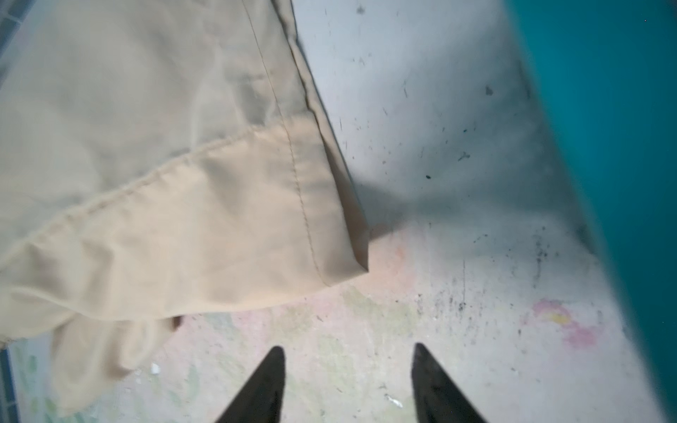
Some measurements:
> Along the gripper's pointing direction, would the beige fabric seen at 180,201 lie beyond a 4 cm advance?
Yes
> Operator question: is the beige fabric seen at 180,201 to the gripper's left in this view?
Yes
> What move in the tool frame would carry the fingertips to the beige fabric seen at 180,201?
9.8 cm left, 3.1 cm up and 7.3 cm forward
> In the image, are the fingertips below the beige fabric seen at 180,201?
Yes
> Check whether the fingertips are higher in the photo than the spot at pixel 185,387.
Yes
